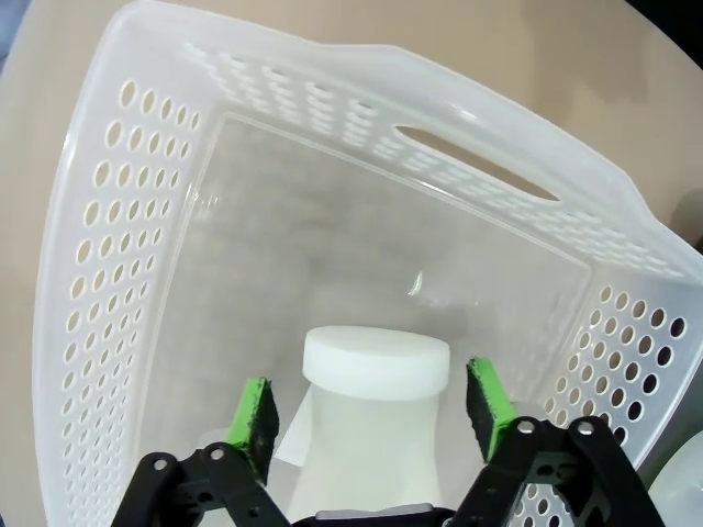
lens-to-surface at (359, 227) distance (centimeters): 16.2
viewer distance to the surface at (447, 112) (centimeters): 8.3
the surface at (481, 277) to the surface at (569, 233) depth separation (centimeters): 3.1
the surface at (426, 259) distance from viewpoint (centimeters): 16.6
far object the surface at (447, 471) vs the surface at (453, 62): surface at (447, 471)
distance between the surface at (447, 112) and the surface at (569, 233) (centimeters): 8.6
